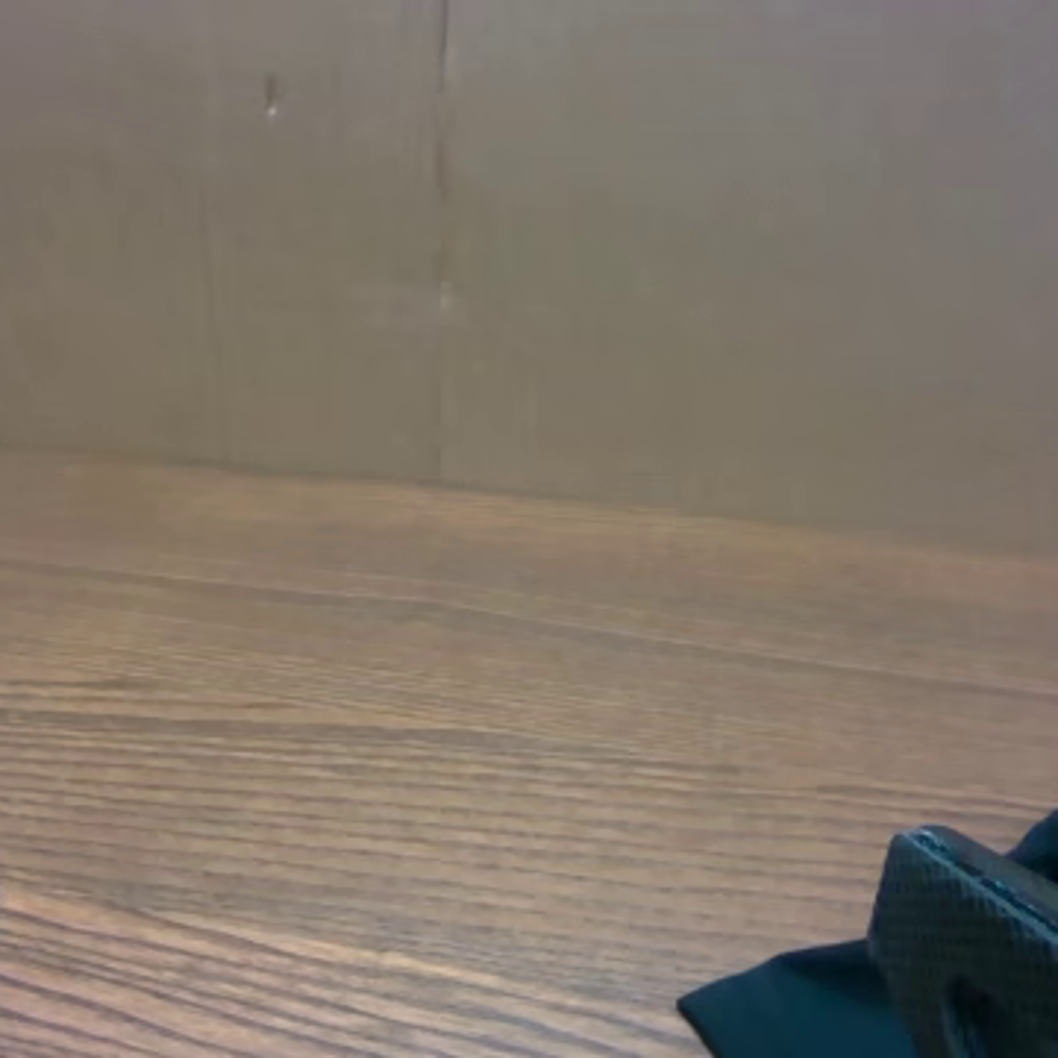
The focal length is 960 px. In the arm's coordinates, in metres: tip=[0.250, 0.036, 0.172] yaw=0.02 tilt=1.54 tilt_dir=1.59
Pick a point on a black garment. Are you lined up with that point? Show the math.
Black garment: pixel (809, 1003)
Spot straight below the gripper: below the image
Error right in the image ~ 0.121 m
Error up in the image ~ 0.127 m
Image right, in the arm's axes = (cos(yaw), sin(yaw)) = (cos(0.02), sin(0.02)) = (1.000, 0.020)
Image up, in the arm's axes = (-sin(yaw), cos(yaw)) = (-0.020, 1.000)
Move = error right * image right + error up * image up = 0.121 * (1.000, 0.020) + 0.127 * (-0.020, 1.000) = (0.118, 0.129) m
Target = tip + move = (0.250, 0.036) + (0.118, 0.129) = (0.368, 0.165) m
Distance to move = sqrt(0.118**2 + 0.129**2) = 0.175 m
Lined up (within 0.02 m)? 0.175 >= 0.02, so no
